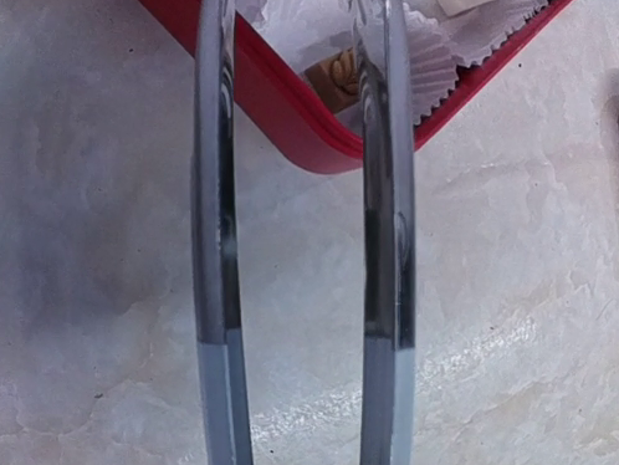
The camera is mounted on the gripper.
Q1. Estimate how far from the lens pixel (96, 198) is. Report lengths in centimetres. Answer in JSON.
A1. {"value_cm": 14.7}

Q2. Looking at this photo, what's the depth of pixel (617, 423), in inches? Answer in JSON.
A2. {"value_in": 8.5}

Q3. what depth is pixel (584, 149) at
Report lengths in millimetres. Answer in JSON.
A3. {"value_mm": 195}

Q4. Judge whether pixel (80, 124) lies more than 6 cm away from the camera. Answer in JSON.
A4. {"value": true}

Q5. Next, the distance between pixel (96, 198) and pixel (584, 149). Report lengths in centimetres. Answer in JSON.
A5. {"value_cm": 22.7}

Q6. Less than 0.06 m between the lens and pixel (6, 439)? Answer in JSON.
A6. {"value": false}

